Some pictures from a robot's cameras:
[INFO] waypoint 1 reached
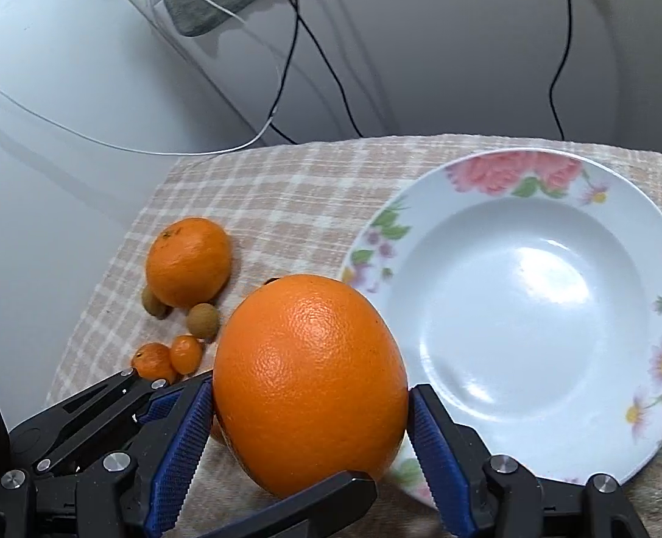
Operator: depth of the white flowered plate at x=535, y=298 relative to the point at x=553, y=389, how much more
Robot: 26 mm
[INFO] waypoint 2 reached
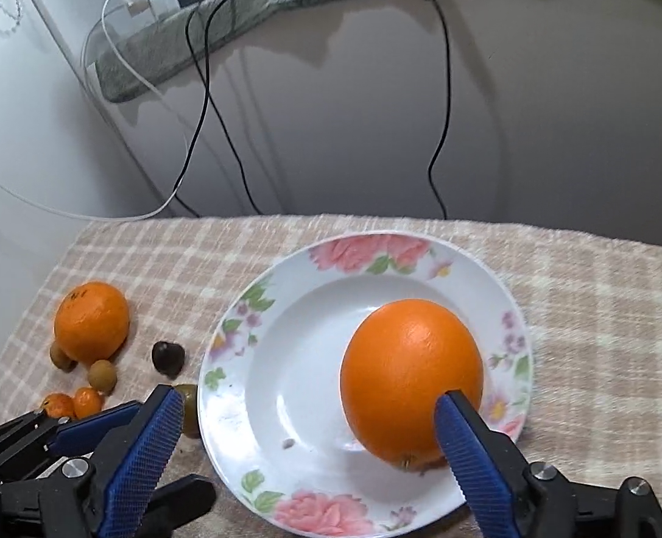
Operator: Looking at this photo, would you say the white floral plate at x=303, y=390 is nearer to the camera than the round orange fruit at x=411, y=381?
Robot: No
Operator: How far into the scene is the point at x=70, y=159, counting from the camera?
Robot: 438 mm
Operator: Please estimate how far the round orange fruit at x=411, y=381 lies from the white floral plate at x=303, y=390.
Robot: 94 mm
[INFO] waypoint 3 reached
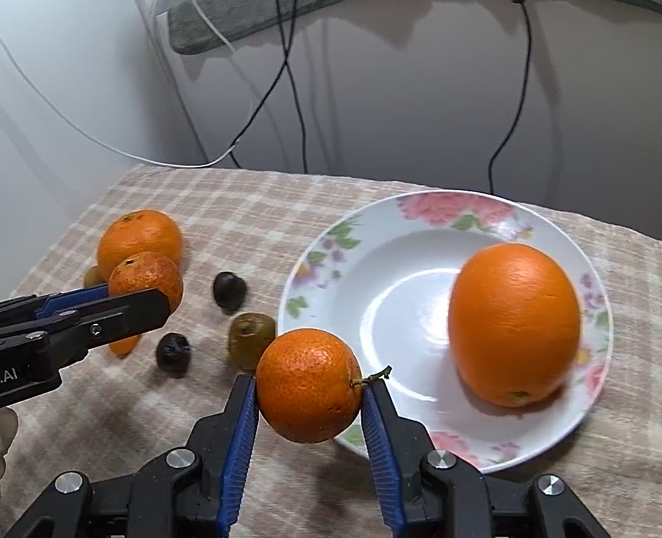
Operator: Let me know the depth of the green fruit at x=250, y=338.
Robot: 198 mm
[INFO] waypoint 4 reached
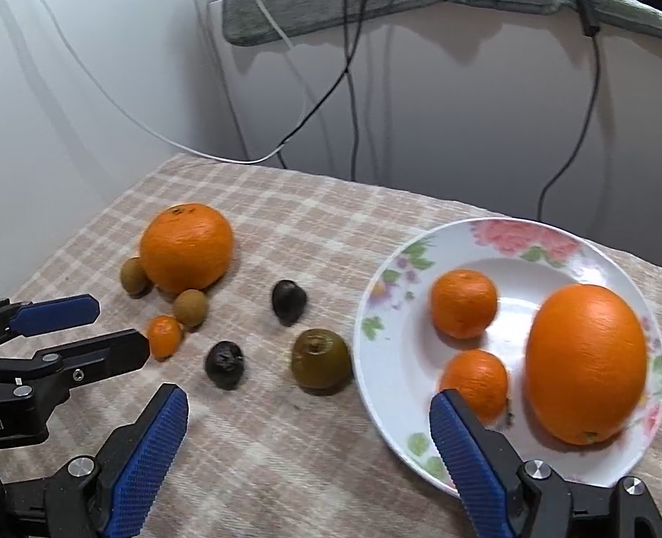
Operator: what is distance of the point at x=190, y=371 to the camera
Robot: 222 mm
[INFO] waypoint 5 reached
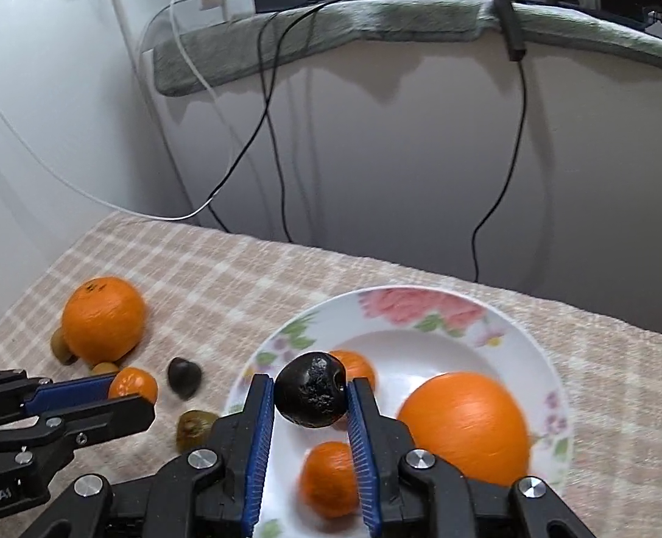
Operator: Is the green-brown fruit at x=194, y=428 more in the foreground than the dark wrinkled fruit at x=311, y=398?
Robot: No
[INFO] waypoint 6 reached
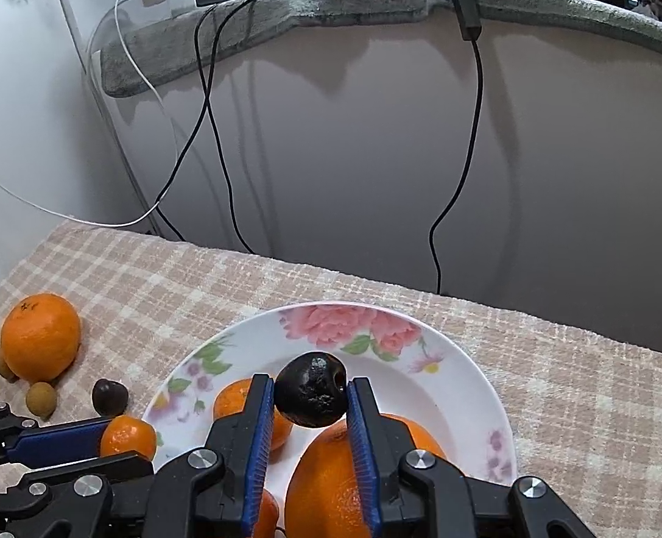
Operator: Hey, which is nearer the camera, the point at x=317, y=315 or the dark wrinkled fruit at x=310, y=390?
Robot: The dark wrinkled fruit at x=310, y=390
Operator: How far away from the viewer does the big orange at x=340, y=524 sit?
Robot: 97 mm
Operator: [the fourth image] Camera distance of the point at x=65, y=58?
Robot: 299 mm
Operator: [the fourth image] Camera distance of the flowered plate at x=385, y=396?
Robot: 163 mm
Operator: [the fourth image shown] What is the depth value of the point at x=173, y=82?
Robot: 448 mm
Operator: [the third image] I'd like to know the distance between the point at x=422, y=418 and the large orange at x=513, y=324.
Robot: 65 mm
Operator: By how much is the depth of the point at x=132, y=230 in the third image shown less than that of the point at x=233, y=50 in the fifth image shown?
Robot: 119 mm
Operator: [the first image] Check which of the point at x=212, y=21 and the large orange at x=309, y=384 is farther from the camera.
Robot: The point at x=212, y=21
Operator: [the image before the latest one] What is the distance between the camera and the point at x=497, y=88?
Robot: 296 mm
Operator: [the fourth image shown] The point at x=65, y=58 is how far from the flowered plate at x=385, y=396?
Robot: 467 mm
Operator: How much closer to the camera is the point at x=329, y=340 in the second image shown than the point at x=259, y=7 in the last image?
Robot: 52 mm
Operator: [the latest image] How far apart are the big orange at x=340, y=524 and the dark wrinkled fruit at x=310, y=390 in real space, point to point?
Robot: 45 mm
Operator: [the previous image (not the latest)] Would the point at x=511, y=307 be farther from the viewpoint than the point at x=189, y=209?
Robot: No
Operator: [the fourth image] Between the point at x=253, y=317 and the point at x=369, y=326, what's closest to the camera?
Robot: The point at x=369, y=326
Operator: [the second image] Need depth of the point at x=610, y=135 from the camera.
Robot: 291 mm
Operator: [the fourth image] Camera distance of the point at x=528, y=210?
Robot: 420 mm
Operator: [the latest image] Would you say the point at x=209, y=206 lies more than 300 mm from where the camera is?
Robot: Yes
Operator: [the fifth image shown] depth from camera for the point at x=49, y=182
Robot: 374 mm
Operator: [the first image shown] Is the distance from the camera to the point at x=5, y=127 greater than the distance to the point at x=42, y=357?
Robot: No
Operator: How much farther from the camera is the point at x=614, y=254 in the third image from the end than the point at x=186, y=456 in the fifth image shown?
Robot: 164 mm
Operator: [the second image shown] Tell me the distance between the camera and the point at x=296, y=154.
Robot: 461 mm
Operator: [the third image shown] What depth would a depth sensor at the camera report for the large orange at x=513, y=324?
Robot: 133 mm
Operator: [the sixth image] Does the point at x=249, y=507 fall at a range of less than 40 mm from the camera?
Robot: No
